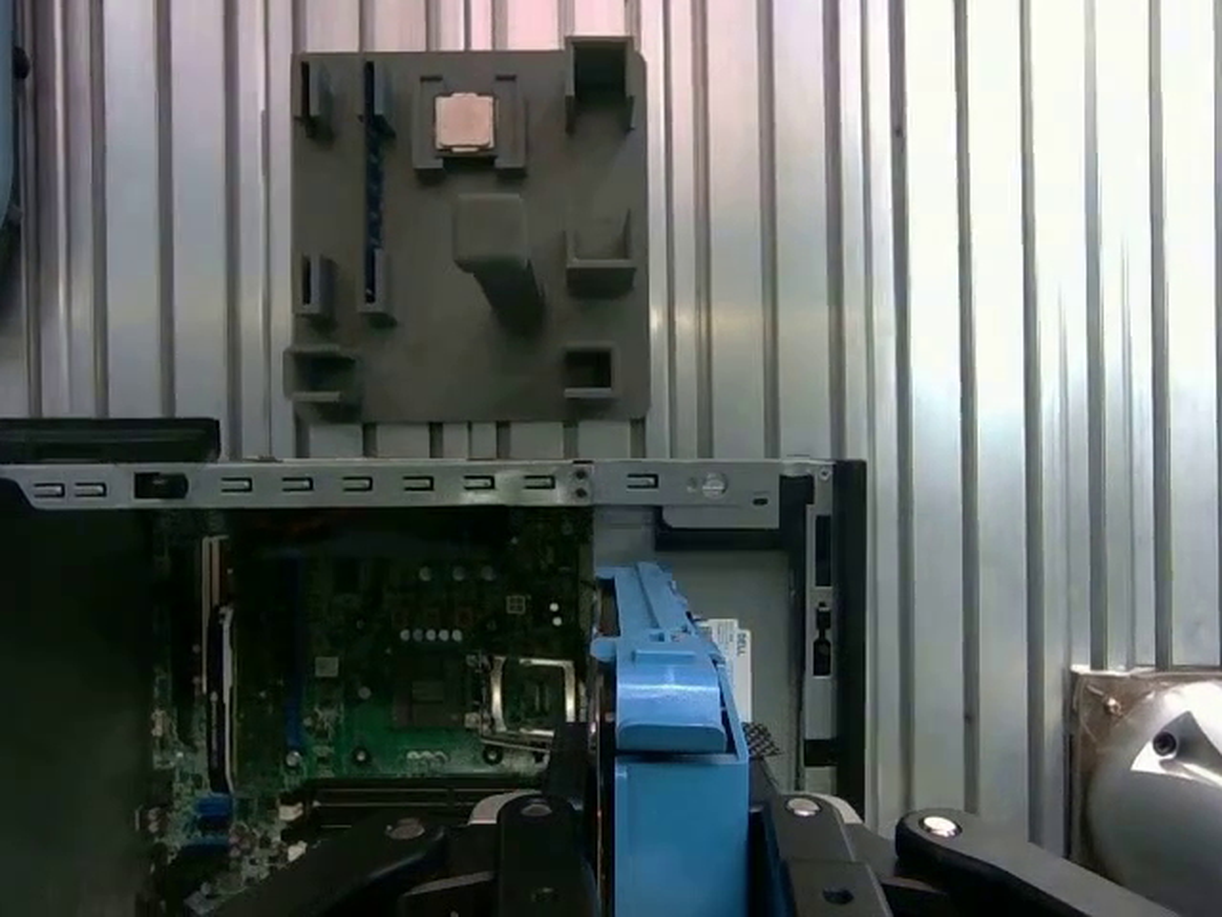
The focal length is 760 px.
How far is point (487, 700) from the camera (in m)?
0.427
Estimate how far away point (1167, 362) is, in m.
0.458
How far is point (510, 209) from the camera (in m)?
0.304
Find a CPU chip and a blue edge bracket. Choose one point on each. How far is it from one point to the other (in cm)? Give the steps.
CPU chip: pixel (466, 119), depth ≈ 43.0 cm
Blue edge bracket: pixel (657, 736), depth ≈ 12.1 cm
Gap across the image ≈ 25.7 cm
Depth gap = 43.0 − 12.1 = 30.9 cm
Distance = √(gap across the image² + depth gap²) = √(25.7² + 30.9²) = 40.2 cm
